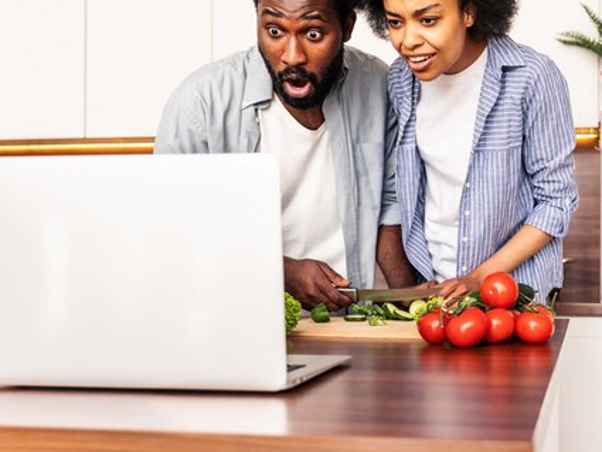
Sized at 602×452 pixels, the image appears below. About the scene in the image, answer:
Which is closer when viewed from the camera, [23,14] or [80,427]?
[80,427]

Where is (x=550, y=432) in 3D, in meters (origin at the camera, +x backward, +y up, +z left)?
(-1.14, -0.23, -0.28)

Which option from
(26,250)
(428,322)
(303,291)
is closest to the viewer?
(26,250)

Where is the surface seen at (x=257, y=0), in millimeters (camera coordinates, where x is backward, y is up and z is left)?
(-1988, 440, 86)

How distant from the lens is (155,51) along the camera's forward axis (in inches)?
128

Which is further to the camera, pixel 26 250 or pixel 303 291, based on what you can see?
pixel 303 291

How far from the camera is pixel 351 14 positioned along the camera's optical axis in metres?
2.00

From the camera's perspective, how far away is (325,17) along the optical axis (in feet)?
6.24

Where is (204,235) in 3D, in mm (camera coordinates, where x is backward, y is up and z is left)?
(-938, -9, 88)

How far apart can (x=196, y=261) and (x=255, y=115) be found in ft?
3.80

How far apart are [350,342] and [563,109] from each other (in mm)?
721

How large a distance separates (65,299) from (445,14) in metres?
0.99

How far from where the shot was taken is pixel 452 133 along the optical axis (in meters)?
1.95

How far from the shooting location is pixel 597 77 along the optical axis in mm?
2937

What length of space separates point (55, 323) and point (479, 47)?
1201 mm

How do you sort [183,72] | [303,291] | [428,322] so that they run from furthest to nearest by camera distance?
1. [183,72]
2. [303,291]
3. [428,322]

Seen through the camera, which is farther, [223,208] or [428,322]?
[428,322]

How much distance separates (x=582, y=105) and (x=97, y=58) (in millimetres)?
1528

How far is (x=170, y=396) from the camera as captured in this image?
970 millimetres

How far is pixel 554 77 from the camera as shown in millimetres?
1901

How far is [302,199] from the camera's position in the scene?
2121 mm

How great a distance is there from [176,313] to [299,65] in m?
1.05

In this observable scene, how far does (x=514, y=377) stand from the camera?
104 centimetres
